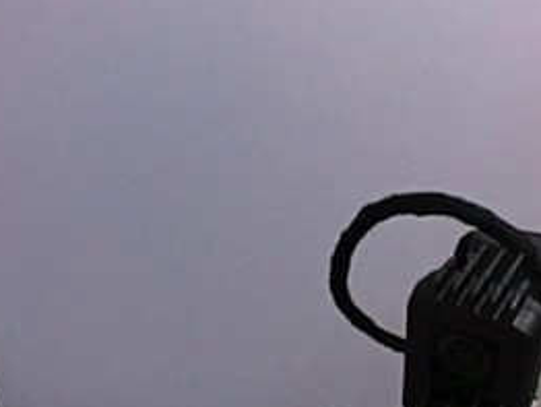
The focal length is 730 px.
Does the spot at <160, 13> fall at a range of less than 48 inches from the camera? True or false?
true

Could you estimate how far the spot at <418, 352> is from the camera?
7.3 inches

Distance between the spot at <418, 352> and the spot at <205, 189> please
20.8 inches

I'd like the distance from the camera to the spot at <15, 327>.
32.5 inches

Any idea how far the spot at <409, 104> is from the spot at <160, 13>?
9.7 inches

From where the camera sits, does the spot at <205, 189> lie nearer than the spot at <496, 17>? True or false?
false

